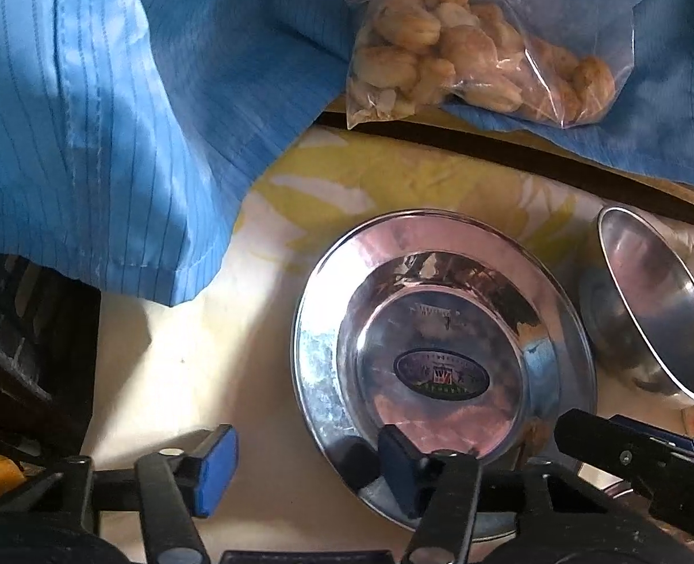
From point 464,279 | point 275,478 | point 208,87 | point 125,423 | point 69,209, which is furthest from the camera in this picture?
point 464,279

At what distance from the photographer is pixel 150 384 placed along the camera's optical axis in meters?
0.146

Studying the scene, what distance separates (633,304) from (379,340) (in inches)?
6.41

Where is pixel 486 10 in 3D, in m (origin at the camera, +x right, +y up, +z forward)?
(0.083, 0.159, 0.205)

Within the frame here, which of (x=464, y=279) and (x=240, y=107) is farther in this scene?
(x=464, y=279)

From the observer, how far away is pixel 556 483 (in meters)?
0.083

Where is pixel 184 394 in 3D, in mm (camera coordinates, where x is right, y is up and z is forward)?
(-62, -42, 153)

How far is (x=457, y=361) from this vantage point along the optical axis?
21.0cm

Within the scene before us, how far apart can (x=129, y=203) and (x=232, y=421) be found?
9.6 centimetres

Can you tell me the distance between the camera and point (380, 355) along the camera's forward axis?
0.201m

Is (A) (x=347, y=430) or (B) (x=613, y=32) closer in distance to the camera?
(A) (x=347, y=430)

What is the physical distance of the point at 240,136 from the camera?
0.669 ft

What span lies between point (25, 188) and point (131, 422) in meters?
0.093

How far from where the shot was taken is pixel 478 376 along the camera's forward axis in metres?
0.208

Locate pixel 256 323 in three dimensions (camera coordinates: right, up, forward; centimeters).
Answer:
(-3.8, -1.7, 17.8)

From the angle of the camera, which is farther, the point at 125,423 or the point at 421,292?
the point at 421,292

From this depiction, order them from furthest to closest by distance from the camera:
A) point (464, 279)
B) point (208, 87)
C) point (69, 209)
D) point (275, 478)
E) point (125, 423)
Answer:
point (464, 279) → point (208, 87) → point (275, 478) → point (125, 423) → point (69, 209)

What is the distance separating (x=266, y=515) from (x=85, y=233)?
122 millimetres

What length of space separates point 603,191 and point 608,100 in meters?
0.068

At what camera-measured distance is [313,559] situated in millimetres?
57

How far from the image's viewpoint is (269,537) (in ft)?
0.473

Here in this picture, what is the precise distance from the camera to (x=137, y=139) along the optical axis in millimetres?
90

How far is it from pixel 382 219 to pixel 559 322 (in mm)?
110
